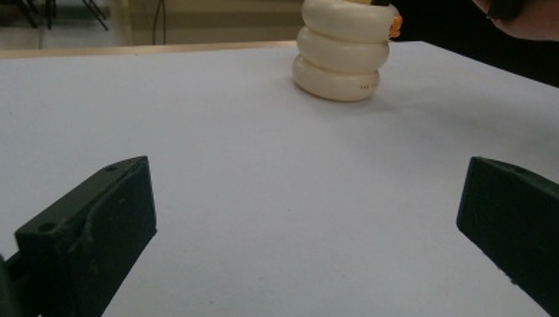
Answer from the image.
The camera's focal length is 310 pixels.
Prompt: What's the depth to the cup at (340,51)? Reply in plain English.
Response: Along the camera's viewing axis, the cup at (340,51) is 31.3 cm out.

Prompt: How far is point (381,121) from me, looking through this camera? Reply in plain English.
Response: Looking through the camera, point (381,121) is about 32.1 cm away.

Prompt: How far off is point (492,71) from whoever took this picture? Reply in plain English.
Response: The camera is separated from point (492,71) by 54.4 cm.

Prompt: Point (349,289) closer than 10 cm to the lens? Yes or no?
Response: No

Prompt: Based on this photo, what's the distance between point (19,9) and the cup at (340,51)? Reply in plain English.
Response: Straight-line distance, point (19,9) to the cup at (340,51): 354.4 cm.

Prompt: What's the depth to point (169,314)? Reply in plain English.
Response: The estimated depth of point (169,314) from the camera is 13.2 cm.

